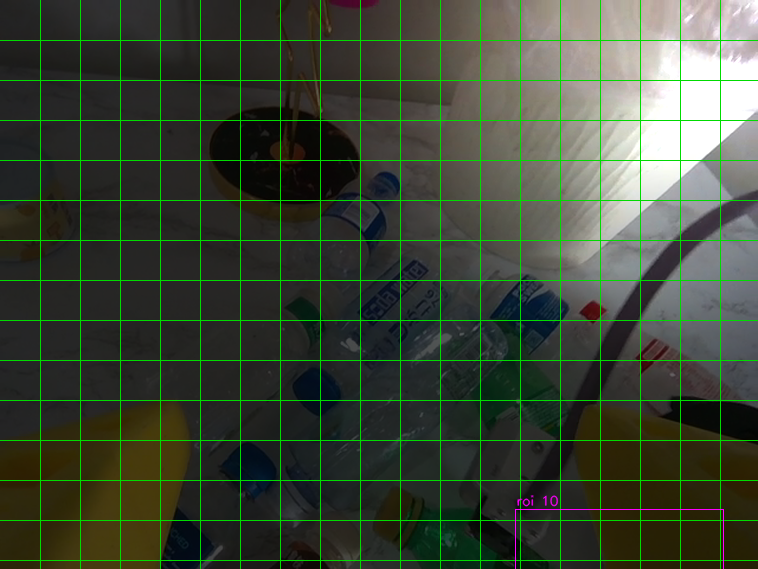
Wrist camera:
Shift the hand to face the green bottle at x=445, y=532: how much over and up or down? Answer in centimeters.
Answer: Right 3.7 centimetres / down 18.3 centimetres
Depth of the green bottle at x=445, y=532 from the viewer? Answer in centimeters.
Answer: 26.5 centimetres
